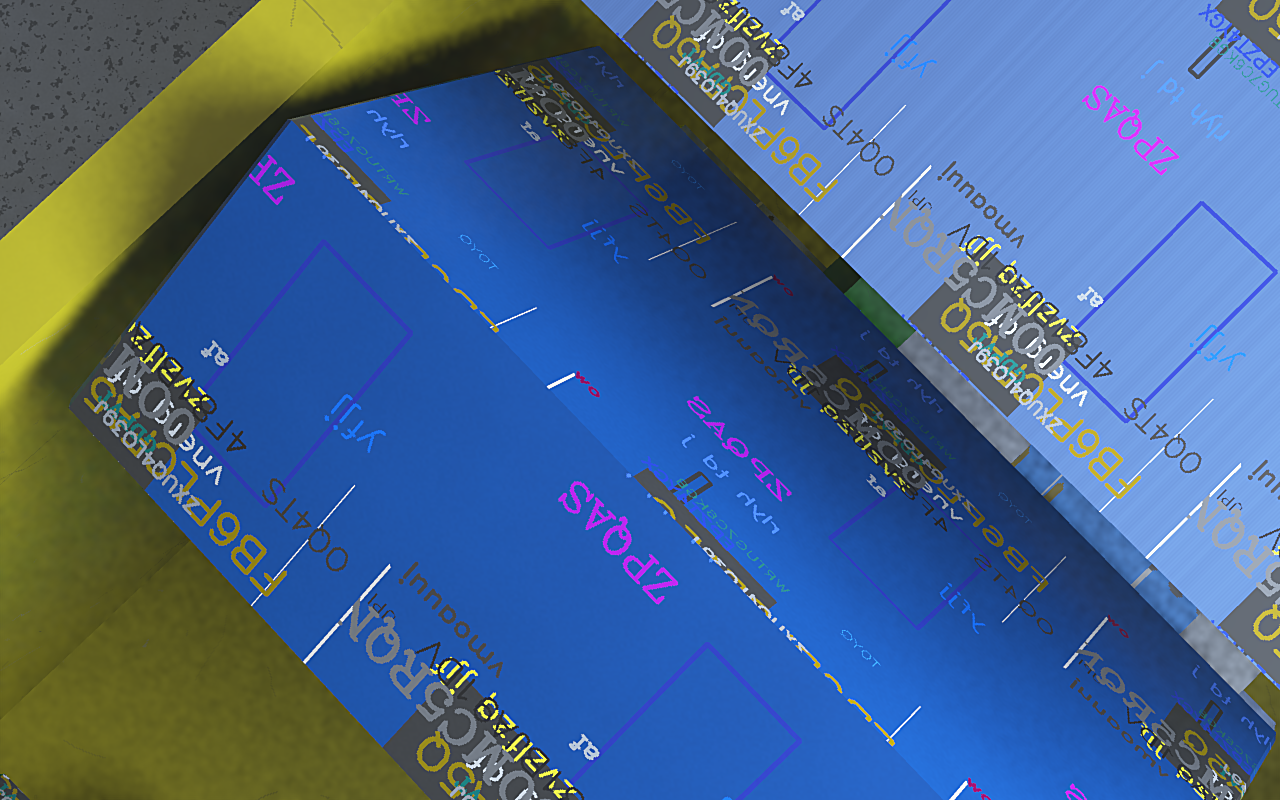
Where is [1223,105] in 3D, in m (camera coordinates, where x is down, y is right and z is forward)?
(-0.037, 0.074, 0.344)

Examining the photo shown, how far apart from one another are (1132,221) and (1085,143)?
0.47 inches

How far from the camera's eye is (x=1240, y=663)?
1.515ft

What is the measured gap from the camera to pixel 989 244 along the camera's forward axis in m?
0.350

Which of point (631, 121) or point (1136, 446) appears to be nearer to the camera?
point (1136, 446)

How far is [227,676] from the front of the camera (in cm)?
60.1

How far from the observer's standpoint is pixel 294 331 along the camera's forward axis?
37.8cm

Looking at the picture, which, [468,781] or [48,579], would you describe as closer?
[468,781]

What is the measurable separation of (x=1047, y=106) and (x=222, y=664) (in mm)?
306

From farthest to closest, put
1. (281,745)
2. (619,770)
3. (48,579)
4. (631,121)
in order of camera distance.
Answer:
(281,745)
(48,579)
(631,121)
(619,770)

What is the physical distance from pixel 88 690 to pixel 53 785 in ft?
0.072

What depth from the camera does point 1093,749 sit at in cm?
39.3

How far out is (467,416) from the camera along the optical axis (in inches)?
14.57

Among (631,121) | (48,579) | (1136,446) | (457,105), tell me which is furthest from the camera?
(48,579)

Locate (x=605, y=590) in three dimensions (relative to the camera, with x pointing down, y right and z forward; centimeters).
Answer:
(2.6, -0.5, 36.7)

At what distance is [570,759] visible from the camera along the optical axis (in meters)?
0.375

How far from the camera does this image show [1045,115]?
350mm

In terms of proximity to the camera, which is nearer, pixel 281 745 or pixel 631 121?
pixel 631 121

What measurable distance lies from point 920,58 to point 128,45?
1.019 ft

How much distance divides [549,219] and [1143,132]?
0.312 feet

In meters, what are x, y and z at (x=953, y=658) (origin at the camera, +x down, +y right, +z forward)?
(0.036, 0.044, 0.385)

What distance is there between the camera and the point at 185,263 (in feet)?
1.256

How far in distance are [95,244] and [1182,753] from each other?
17.8 centimetres
